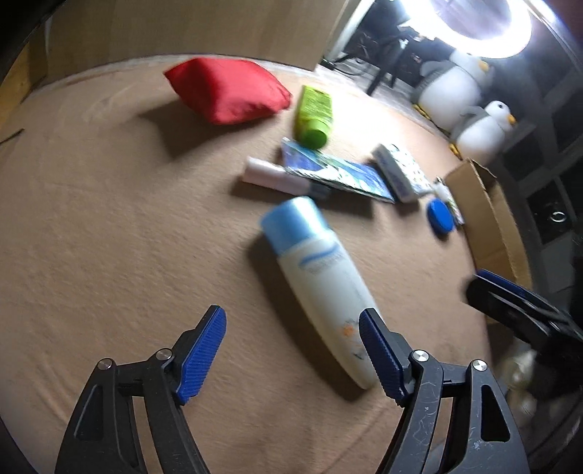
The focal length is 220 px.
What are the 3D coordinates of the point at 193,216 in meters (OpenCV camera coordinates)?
(-0.073, -0.023, 0.153)

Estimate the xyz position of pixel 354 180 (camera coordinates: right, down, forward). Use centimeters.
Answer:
(5.8, -6.3, 19.8)

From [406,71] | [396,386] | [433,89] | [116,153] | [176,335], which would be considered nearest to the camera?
[396,386]

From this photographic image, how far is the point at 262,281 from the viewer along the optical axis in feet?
0.506

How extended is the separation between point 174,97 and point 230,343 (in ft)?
0.857

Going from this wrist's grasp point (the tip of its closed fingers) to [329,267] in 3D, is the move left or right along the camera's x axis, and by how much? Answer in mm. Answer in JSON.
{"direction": "right", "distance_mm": 24}

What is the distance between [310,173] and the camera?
0.575ft

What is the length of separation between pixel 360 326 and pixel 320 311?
0.120 ft

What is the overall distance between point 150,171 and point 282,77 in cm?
24.8

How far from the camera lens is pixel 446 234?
0.258 metres

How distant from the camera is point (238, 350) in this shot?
0.132 meters

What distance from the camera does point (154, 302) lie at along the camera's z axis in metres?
0.124

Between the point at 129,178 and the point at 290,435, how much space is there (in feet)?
0.765

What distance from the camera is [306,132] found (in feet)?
0.654

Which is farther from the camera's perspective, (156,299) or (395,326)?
(395,326)

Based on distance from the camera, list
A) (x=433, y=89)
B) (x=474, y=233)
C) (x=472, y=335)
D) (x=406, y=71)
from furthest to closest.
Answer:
(x=406, y=71), (x=433, y=89), (x=474, y=233), (x=472, y=335)

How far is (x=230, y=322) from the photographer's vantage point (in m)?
0.137

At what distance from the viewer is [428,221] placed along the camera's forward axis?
9.80 inches

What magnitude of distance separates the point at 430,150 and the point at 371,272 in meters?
0.324

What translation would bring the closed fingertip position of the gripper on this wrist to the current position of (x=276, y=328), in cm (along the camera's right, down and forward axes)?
(-1.1, 1.9, 1.5)

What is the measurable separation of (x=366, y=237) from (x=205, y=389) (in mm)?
181

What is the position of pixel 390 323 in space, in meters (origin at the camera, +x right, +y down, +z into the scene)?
(0.086, 0.066, 0.176)

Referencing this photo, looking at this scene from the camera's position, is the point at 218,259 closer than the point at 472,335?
Yes

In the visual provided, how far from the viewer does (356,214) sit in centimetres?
20.6

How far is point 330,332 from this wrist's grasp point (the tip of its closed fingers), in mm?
34

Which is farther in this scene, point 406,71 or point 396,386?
point 406,71

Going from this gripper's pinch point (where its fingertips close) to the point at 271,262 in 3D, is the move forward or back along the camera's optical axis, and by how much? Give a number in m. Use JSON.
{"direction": "forward", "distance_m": 0.031}
